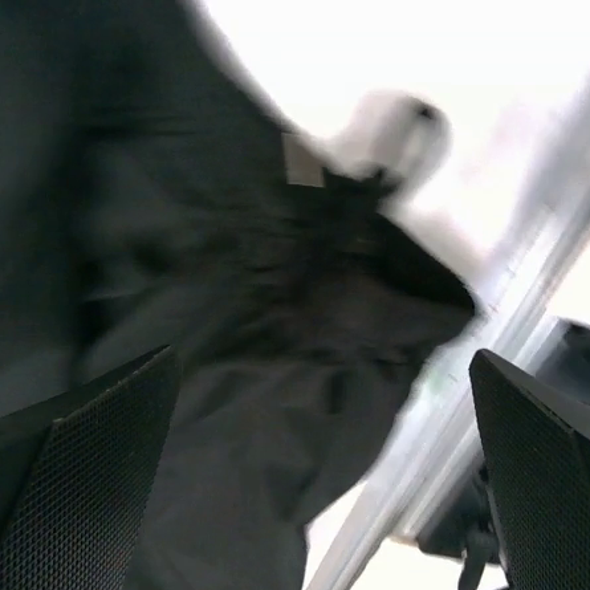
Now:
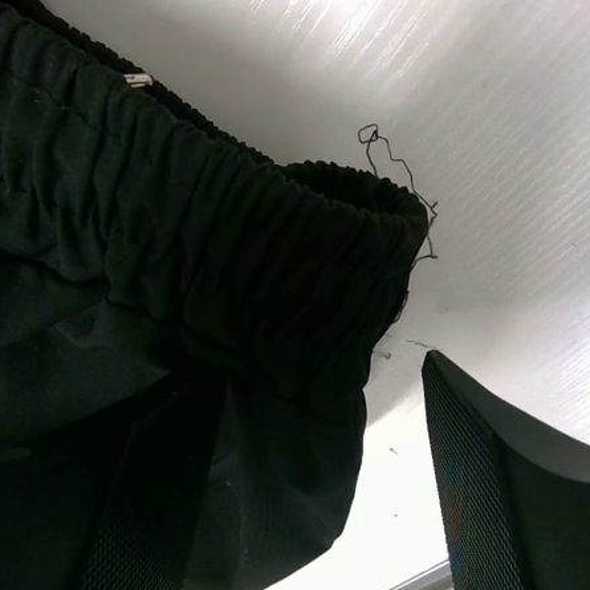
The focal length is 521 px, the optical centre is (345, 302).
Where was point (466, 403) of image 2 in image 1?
on the gripper
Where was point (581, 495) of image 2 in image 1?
on the gripper
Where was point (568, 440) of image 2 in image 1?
on the gripper
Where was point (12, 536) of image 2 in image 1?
on the gripper
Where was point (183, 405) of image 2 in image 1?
on the gripper
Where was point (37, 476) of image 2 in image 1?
on the gripper
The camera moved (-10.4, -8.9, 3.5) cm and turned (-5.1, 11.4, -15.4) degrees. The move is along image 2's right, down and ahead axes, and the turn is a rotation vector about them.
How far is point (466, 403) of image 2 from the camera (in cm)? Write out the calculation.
Match in image 1: it moves with the camera, so can't triangulate
Depth ≈ 10.2 cm
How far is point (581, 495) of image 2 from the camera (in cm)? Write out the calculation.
Match in image 1: it moves with the camera, so can't triangulate
Depth ≈ 5.2 cm
